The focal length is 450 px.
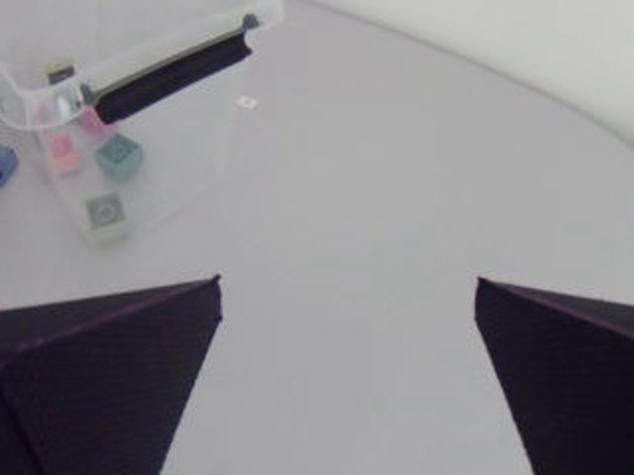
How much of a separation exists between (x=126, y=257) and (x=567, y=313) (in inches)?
12.96

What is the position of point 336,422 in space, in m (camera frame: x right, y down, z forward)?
(0.012, 0.128, 0.294)

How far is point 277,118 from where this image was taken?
1.495 ft

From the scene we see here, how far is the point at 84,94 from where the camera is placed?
19.1cm

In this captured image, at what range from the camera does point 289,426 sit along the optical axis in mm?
287

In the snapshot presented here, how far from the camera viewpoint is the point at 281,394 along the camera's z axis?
29.9 cm

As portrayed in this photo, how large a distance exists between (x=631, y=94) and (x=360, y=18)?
1.443ft

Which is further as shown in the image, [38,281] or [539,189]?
[539,189]

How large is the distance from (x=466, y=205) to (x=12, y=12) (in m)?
0.499

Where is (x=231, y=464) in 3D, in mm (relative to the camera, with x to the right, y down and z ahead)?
(-57, 149, 266)

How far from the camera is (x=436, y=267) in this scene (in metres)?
0.382

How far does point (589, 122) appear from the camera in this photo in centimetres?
57.7

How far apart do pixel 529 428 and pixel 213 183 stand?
0.345 m

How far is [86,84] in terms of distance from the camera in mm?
191

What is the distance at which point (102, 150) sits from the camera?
0.814ft

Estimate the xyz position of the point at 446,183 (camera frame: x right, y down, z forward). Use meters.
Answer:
(0.130, -0.053, 0.442)

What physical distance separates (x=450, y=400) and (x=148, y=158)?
27.4 cm

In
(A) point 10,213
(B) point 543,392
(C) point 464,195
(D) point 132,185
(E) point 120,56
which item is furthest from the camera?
(C) point 464,195

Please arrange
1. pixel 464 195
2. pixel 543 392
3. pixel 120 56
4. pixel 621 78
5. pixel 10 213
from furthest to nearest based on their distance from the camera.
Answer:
1. pixel 621 78
2. pixel 464 195
3. pixel 10 213
4. pixel 120 56
5. pixel 543 392

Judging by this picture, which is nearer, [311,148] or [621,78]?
[311,148]

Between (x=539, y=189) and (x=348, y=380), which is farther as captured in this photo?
(x=539, y=189)

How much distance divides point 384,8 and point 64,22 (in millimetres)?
446

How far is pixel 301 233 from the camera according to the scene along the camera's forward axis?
379 millimetres
